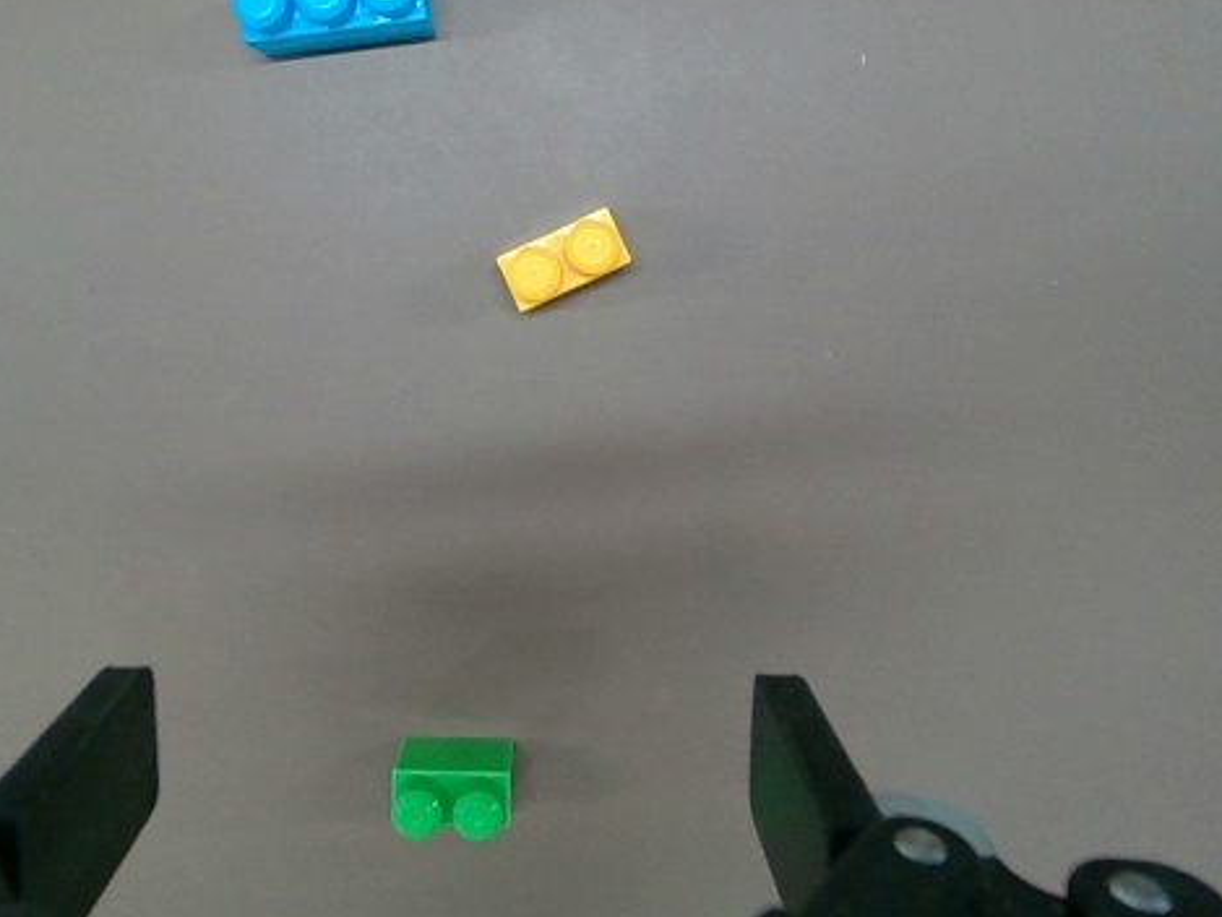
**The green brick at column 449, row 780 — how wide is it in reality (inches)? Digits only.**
2.5

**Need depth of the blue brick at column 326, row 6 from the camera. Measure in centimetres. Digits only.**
49.4

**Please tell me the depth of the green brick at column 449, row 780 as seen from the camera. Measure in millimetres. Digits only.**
527

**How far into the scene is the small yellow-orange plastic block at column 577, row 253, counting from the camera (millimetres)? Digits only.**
504

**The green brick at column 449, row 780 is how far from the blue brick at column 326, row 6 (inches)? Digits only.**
15.8

